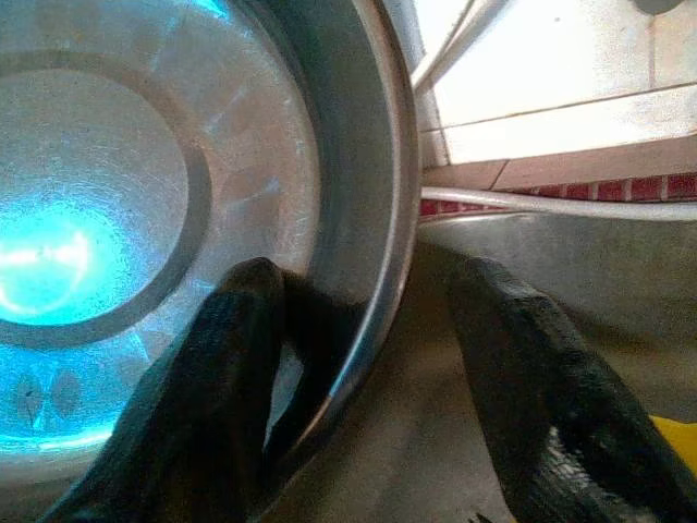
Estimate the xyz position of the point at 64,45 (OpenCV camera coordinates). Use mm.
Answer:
(-72, -54, 110)

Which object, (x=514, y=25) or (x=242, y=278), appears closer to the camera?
(x=242, y=278)

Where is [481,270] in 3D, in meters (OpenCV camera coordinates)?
(0.028, 0.003, 0.091)

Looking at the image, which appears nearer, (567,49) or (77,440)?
(77,440)

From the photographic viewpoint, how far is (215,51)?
110mm

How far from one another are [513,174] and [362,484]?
271 millimetres

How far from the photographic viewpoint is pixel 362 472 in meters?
0.325

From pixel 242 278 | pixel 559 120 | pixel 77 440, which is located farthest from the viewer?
pixel 559 120

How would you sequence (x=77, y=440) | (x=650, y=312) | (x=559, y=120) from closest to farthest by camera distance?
(x=77, y=440), (x=650, y=312), (x=559, y=120)

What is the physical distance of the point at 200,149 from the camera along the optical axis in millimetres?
112

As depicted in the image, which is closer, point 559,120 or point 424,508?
point 424,508

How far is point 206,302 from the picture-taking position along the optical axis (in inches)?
2.84

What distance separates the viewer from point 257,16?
0.105 meters

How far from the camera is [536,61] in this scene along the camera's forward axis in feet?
1.105

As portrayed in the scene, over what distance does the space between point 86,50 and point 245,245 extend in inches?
2.57

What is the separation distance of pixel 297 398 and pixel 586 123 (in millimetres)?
350

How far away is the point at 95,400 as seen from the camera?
0.107m

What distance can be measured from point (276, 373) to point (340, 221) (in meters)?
0.035

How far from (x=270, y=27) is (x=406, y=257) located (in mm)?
67

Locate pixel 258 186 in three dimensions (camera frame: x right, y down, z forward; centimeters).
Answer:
(-2.2, -1.8, 11.0)

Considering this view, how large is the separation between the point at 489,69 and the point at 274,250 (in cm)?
32.2

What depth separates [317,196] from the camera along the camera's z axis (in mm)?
105

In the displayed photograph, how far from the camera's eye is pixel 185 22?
109 mm
